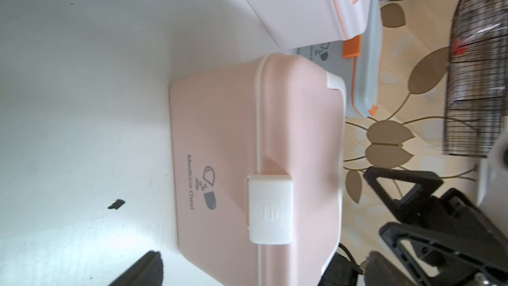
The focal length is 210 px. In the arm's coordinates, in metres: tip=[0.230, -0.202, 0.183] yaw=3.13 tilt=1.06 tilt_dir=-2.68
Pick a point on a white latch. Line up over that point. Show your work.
White latch: at (270, 188)
Spot straight below the gripper: (104, 198)
Error right in the image ≈ 0.043 m
Error up in the image ≈ 0.019 m
Image right, in the arm's axes = (cos(yaw), sin(yaw)) = (cos(3.13), sin(3.13)) = (-1.000, 0.012)
Image up, in the arm's axes = (-sin(yaw), cos(yaw)) = (-0.012, -1.000)
Move = error right × image right + error up × image up = 0.043 × (-1.000, 0.012) + 0.019 × (-0.012, -1.000) = (-0.043, -0.018) m
New position = tip + move = (0.230, -0.202) + (-0.043, -0.018) = (0.187, -0.220) m
Distance to move = √((-0.043)² + (-0.018)²) = 0.047 m
Lined up already (within 0.02 m)? 0.047 ≥ 0.02, so no
